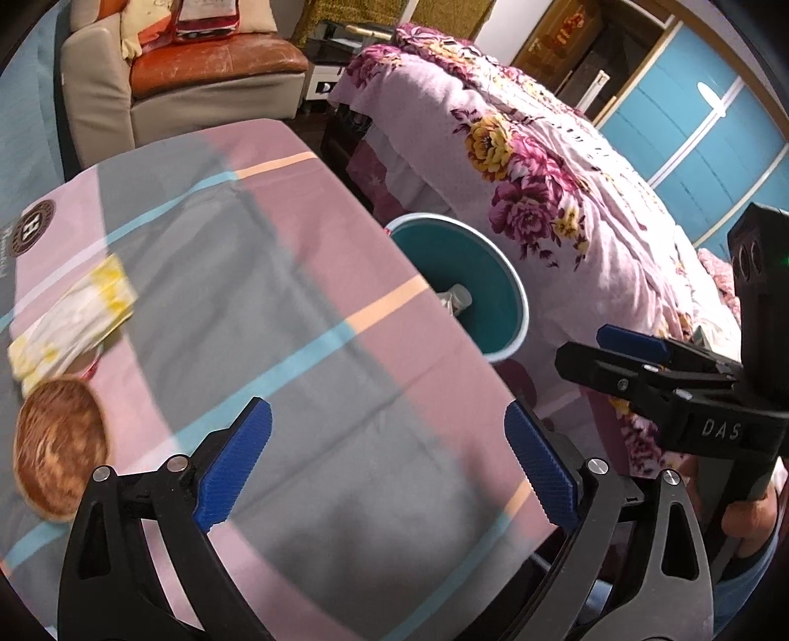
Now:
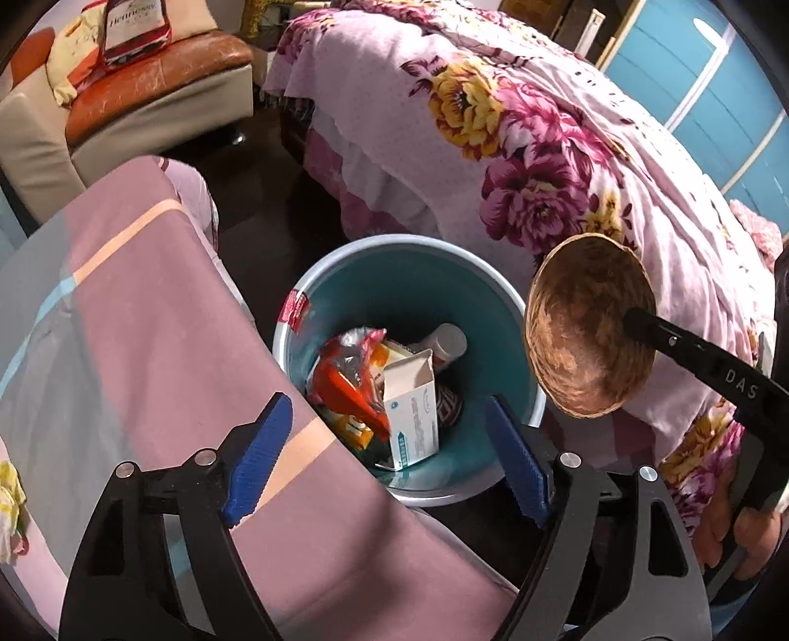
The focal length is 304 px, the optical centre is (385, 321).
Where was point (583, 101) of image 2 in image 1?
[566, 152]
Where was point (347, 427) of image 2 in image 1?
hidden
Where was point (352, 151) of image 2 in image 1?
[398, 163]
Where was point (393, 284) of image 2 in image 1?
[430, 250]
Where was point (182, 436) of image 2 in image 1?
[344, 268]
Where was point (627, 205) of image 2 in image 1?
[582, 216]
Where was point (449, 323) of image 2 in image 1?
[461, 285]
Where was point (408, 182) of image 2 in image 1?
[439, 191]
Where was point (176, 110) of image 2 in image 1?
[234, 96]
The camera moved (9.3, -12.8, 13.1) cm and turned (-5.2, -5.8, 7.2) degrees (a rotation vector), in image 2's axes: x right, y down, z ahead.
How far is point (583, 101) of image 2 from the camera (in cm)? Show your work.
In image 1: (566, 152)
Lens distortion: too large to triangulate
Estimated depth: about 26.5 cm
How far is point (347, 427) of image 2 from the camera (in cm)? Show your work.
In image 1: hidden, so can't triangulate
Estimated depth: about 30.6 cm
